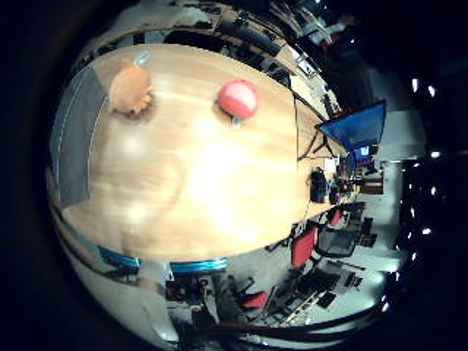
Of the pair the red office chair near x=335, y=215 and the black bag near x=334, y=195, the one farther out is the red office chair.
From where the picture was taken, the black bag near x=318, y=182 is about 56.4 centimeters away.
